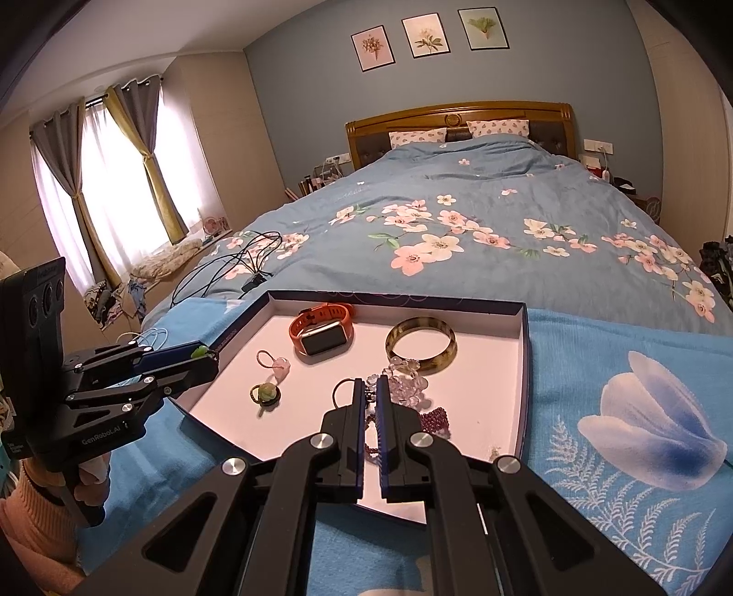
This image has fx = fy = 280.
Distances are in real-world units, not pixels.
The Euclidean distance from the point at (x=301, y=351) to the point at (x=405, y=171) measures 136.9 cm.
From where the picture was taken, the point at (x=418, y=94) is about 163.0 cm away.
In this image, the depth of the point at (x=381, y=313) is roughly 28.3 cm.
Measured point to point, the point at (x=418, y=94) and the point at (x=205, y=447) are 237.4 cm apart.
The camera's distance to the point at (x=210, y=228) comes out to 223.7 cm.
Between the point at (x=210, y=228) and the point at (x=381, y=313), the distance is 258.6 cm.
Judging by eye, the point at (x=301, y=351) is 27.3 cm from the camera.
